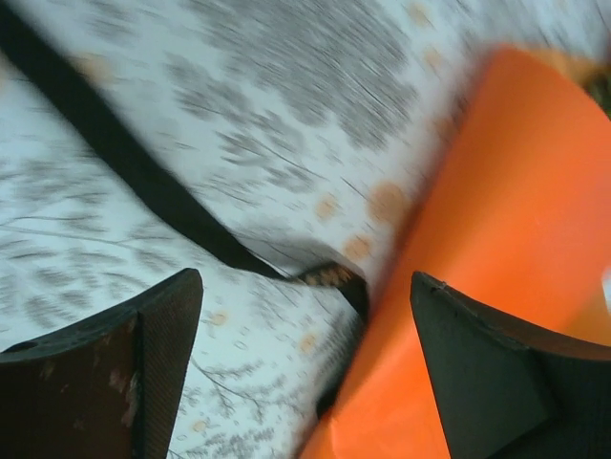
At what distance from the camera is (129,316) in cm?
9.4

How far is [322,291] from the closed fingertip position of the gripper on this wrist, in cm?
12.6

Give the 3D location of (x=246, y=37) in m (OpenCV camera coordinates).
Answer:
(-0.028, -0.096, 0.186)

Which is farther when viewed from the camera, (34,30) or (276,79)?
(276,79)

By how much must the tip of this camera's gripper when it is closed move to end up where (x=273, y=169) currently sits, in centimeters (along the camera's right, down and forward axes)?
(-1.8, -5.4, 7.0)

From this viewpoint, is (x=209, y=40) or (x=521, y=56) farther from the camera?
(x=521, y=56)

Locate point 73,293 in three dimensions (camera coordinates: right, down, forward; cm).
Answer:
(-11.9, 3.3, 19.3)

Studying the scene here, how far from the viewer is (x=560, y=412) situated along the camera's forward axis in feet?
0.20

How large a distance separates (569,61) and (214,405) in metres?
0.39

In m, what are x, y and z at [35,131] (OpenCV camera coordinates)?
(-0.116, -0.043, 0.161)

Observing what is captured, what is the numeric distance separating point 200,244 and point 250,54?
10.6cm

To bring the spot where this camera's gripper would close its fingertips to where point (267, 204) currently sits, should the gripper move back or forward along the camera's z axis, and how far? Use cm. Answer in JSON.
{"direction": "forward", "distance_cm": 7.6}

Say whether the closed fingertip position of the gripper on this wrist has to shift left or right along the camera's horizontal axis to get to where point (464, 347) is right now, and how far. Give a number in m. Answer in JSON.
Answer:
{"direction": "right", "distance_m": 0.041}

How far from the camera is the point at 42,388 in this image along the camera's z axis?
61 millimetres

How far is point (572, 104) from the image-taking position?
22.5cm

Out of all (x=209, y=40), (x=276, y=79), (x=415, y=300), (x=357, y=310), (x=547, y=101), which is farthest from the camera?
(x=357, y=310)

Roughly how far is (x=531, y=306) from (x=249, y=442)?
0.24m

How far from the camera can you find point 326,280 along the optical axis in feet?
0.87

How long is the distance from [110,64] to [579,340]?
0.633ft

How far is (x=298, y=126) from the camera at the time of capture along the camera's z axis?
216 millimetres

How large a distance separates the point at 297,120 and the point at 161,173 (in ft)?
0.27

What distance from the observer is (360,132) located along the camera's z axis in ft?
0.78

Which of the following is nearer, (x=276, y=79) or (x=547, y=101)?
(x=276, y=79)

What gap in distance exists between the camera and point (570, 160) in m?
0.23

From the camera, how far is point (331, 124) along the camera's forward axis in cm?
22.6

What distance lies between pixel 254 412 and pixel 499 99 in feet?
0.93

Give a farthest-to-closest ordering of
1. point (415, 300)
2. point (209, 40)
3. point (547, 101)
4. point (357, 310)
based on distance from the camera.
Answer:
point (357, 310) > point (547, 101) > point (209, 40) > point (415, 300)
